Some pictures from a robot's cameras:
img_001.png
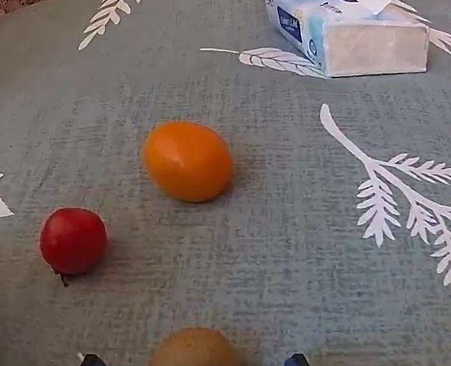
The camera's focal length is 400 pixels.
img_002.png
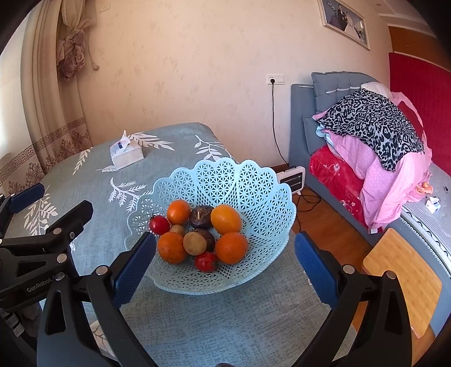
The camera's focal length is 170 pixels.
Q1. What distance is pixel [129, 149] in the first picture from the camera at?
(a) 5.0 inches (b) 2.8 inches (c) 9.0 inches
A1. c

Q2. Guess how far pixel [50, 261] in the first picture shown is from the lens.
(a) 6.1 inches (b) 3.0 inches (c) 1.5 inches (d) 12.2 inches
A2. a

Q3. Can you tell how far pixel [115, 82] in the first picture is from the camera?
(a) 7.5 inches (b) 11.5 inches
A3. b

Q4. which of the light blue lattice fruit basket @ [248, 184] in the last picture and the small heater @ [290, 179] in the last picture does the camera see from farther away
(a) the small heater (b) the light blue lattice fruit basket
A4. a

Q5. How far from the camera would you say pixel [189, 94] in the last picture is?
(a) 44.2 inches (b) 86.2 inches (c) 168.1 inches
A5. a

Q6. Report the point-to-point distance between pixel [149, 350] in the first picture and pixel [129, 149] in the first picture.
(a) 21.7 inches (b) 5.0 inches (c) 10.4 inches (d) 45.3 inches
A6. b

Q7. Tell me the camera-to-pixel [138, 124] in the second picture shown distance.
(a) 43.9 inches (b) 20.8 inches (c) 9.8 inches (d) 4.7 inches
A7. a

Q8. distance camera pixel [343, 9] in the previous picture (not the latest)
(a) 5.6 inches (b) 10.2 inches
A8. b

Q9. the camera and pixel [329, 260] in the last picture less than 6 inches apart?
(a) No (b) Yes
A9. b

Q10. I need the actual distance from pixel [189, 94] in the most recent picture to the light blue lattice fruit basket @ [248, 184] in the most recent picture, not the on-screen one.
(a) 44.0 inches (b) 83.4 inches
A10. a

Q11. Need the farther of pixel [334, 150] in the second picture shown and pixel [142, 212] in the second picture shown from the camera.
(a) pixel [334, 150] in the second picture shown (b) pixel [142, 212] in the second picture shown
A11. a

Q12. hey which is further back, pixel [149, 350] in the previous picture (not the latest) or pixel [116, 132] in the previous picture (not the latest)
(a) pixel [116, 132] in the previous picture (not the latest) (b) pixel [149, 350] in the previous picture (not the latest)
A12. a

